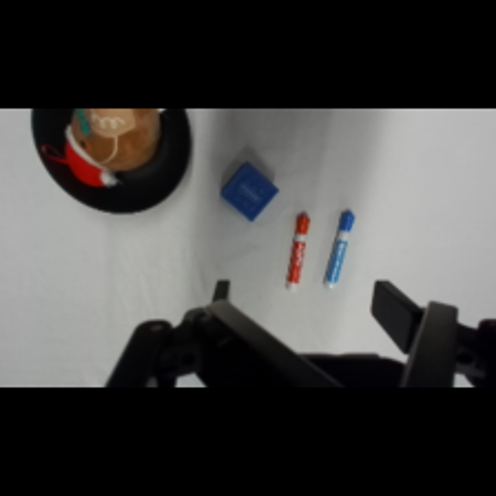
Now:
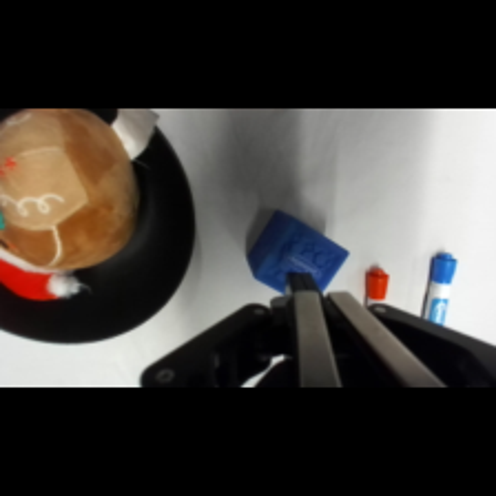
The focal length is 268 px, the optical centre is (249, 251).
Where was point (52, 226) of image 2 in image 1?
[115, 136]
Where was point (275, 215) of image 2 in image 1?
[242, 165]
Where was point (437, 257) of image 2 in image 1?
[344, 213]
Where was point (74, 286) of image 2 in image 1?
[114, 181]
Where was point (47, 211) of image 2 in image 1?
[115, 127]
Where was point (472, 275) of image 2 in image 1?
[367, 231]
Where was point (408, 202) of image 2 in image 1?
[329, 173]
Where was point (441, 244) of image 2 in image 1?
[348, 205]
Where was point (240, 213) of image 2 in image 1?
[220, 160]
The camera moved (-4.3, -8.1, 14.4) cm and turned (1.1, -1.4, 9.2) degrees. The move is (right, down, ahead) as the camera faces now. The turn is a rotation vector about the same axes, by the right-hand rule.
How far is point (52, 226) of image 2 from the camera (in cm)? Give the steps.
In image 1: (115, 136)
Lens distortion: small
With the camera's turn undone = (115, 136) rotated by (-1.1, 1.4, -9.2) degrees = (108, 165)
Parallax in y = 165 − 226 = -61 px
Pixels from centre = 165 − 251 = -86 px
Depth = (focal length × move down − pixels from centre × move ahead) ÷ parallax = (268 × (-8.1) − (-86) × 14.4) ÷ (-61) = (-2170.8 − (-1238.4)) ÷ (-61) = -932.4 ÷ (-61) = 15.3 cm
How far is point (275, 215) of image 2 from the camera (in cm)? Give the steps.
In image 1: (242, 165)
Lens distortion: small
With the camera's turn undone = (242, 165) rotated by (-1.1, 1.4, -9.2) degrees = (235, 172)
Parallax in y = 172 − 215 = -43 px
Pixels from centre = 172 − 251 = -79 px
Depth = (focal length × move down − pixels from centre × move ahead) ÷ parallax = (268 × (-8.1) − (-79) × 14.4) ÷ (-43) = (-2170.8 − (-1137.6)) ÷ (-43) = -1033.2 ÷ (-43) = 24.0 cm
